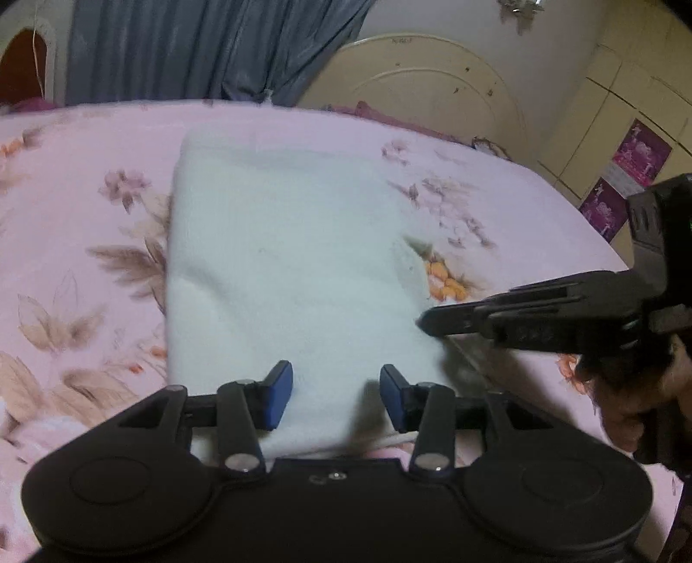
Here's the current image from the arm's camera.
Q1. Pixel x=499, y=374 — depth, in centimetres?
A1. ~23.3cm

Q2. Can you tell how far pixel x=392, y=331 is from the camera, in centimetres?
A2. ~19.2cm

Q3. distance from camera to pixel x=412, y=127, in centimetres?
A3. ~161.6cm

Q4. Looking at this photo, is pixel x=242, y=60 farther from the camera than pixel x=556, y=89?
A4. No

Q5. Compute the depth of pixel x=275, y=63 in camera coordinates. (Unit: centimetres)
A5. ~118.8cm

